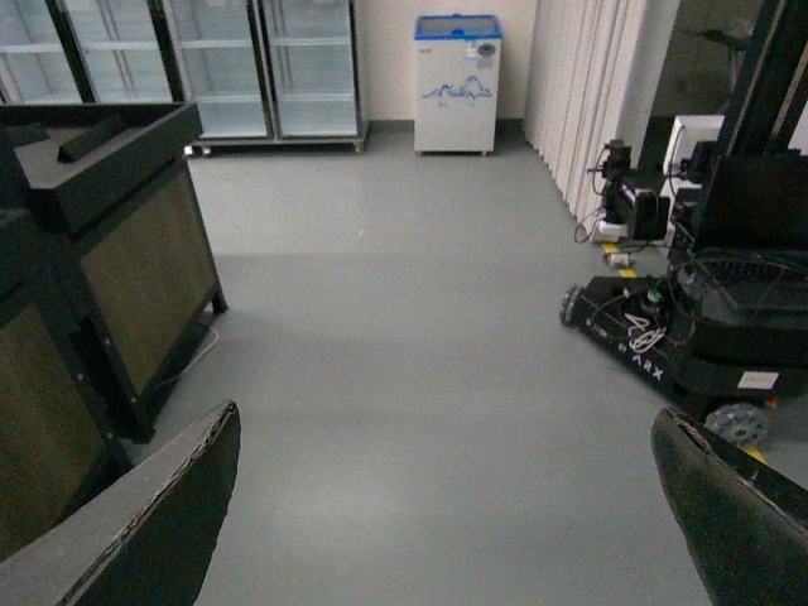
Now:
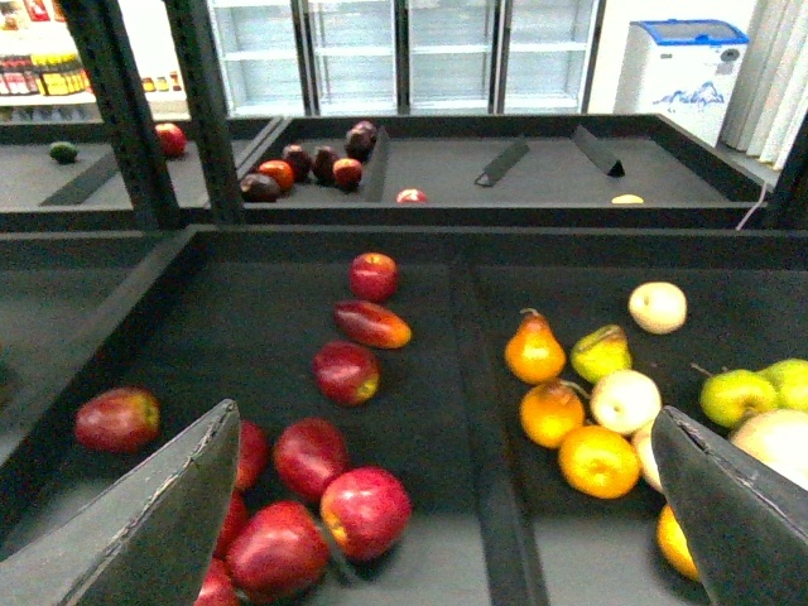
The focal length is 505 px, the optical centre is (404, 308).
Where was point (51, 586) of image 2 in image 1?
on the gripper
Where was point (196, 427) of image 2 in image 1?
on the gripper
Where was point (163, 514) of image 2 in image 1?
on the gripper
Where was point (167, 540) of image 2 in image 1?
on the gripper
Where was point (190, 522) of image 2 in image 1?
on the gripper
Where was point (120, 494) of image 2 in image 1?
on the gripper
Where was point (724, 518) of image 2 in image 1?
on the gripper
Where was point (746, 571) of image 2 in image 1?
on the gripper
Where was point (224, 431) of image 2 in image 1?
on the gripper
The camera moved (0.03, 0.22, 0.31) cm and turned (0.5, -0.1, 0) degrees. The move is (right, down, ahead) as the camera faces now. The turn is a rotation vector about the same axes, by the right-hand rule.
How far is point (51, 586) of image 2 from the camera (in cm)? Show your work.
Same point in image 1: it moves with the camera, so can't triangulate
Depth ≈ 5.7 cm
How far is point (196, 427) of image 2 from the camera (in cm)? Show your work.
Same point in image 1: it moves with the camera, so can't triangulate
Depth ≈ 8.7 cm
